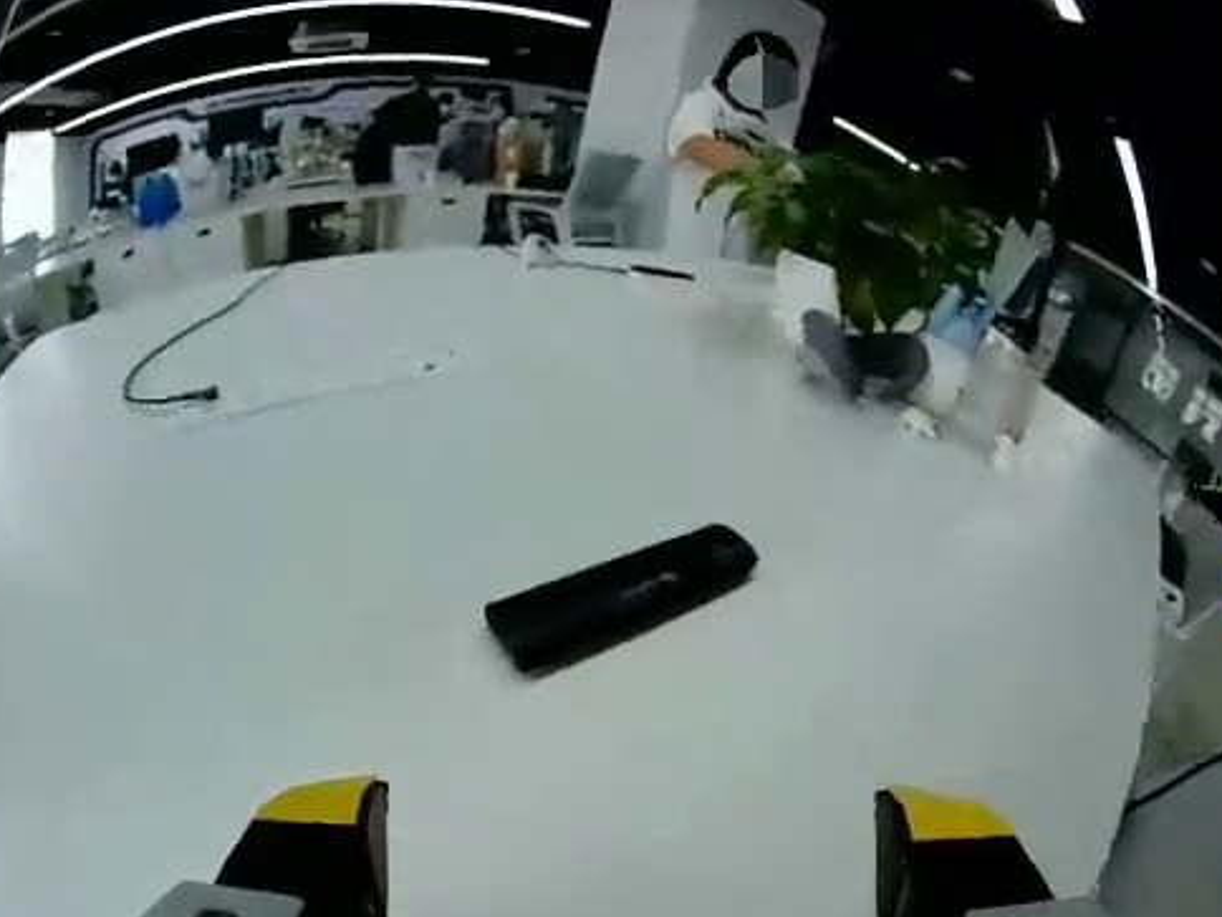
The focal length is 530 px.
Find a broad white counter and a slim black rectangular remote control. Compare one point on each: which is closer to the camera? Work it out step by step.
Broad white counter: at (185, 630), depth ≈ 18.4 cm
Slim black rectangular remote control: at (622, 597), depth ≈ 25.0 cm
Comparison: 18.4 < 25.0
Closer to the camera: broad white counter
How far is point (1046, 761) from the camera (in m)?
0.214
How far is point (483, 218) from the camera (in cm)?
224.6
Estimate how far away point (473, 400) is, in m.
0.399
